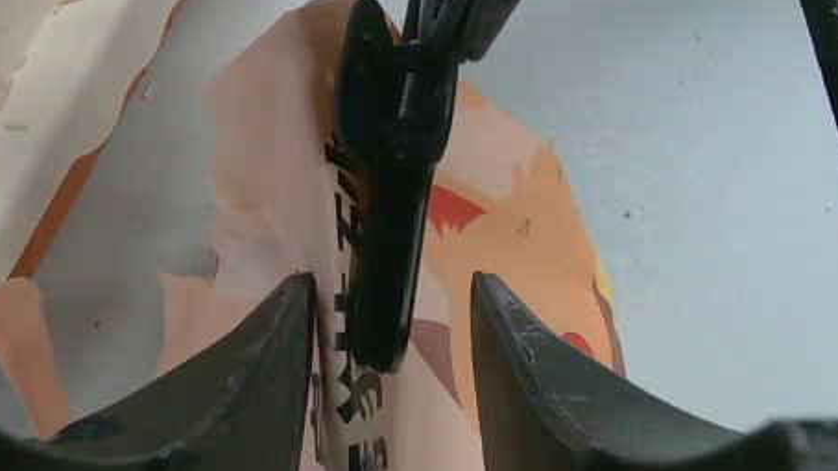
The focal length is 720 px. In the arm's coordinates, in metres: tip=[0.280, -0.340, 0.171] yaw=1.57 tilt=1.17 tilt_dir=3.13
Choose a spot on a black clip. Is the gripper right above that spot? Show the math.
Black clip: pixel (395, 87)
Where the gripper would land: (390, 276)
Gap right in the image: about 0.002 m
Gap up in the image: about 0.036 m
Image right, in the arm's axes = (cos(yaw), sin(yaw)) = (cos(1.57), sin(1.57)) = (0.001, 1.000)
Image up, in the arm's axes = (-sin(yaw), cos(yaw)) = (-1.000, 0.001)
Move = gap right * image right + gap up * image up = 0.002 * (0.001, 1.000) + 0.036 * (-1.000, 0.001) = (-0.036, 0.002) m
Target = tip + move = (0.280, -0.340) + (-0.036, 0.002) = (0.244, -0.338) m
Length of the move = sqrt((-0.036)^2 + 0.002^2) = 0.036 m
Lined up (within 0.02 m)? 0.036 >= 0.02, so no
